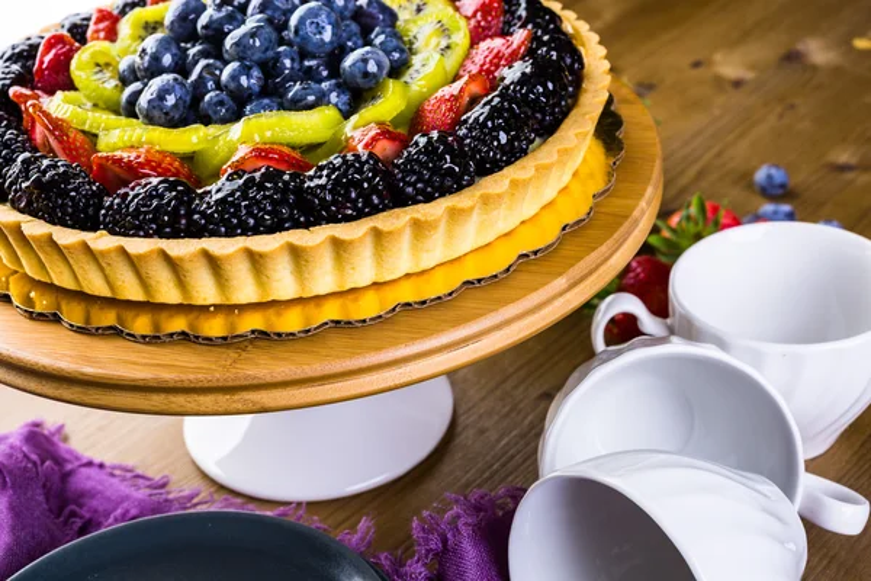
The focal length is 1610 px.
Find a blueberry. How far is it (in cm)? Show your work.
Location: (164, 100)
Opposite edges: (144, 122), (185, 80)
Size in pixels = √((185 − 144)² + (122 − 80)²) = 59 px
Actual size ≈ 1.8 cm
Distance from the camera = focal length × actual size / size in pixels = 1610 × 1.8 / 59 = 49.1 cm
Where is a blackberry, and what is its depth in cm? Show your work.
Location: (251, 204)
Opposite edges: (193, 217), (301, 193)
Size in pixels = √((301 − 193)² + (217 − 193)²) = 111 px
Actual size ≈ 3.2 cm
Distance from the camera = focal length × actual size / size in pixels = 1610 × 3.2 / 111 = 46.4 cm
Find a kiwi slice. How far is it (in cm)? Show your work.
Location: (267, 134)
Opposite edges: (193, 157), (340, 114)
Size in pixels = √((340 − 193)² + (157 − 114)²) = 153 px
Actual size ≈ 4.7 cm
Distance from the camera = focal length × actual size / size in pixels = 1610 × 4.7 / 153 = 49.5 cm
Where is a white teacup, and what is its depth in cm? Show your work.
Location: (690, 421)
Opposite edges: (568, 381), (867, 503)
Size in pixels = √((867 − 568)² + (503 − 381)²) = 323 px
Actual size ≈ 9.3 cm
Distance from the camera = focal length × actual size / size in pixels = 1610 × 9.3 / 323 = 46.4 cm
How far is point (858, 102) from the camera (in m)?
0.71
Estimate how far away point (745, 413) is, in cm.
46.1
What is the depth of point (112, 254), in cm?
46.3
